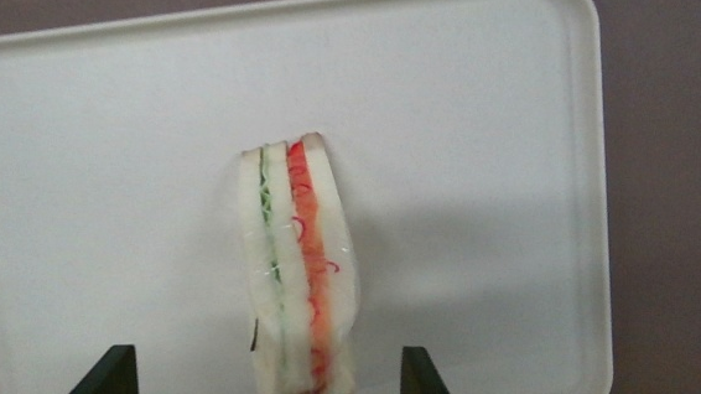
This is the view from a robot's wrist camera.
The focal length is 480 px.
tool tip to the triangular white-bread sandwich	55 mm.
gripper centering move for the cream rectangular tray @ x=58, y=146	129 mm left, 65 mm up.
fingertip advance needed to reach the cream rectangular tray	122 mm.
